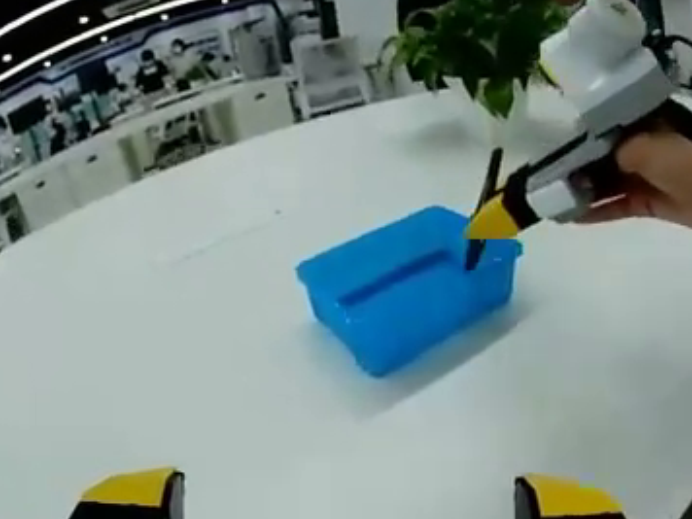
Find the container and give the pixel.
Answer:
(407, 288)

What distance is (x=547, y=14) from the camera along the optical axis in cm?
54.1

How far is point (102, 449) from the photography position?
0.276m

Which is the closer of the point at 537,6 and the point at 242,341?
the point at 242,341

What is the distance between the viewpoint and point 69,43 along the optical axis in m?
3.671

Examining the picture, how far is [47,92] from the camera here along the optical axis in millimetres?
3801

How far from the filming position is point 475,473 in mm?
223

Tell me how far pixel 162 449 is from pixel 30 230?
2.648 metres

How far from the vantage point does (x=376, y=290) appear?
39.4cm

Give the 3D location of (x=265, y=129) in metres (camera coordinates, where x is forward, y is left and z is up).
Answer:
(2.595, 0.535, 0.866)

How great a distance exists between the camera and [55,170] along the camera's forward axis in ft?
6.704

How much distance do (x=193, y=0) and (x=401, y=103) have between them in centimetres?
433.6

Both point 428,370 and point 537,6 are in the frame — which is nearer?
point 428,370

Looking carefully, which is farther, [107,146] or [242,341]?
[107,146]

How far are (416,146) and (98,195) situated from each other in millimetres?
2260

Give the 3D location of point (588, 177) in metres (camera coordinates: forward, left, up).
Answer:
(0.221, -0.151, 0.053)

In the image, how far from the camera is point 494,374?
287mm

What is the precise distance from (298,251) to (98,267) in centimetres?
35.3

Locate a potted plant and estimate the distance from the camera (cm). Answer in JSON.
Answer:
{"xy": [481, 37], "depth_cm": 57.3}
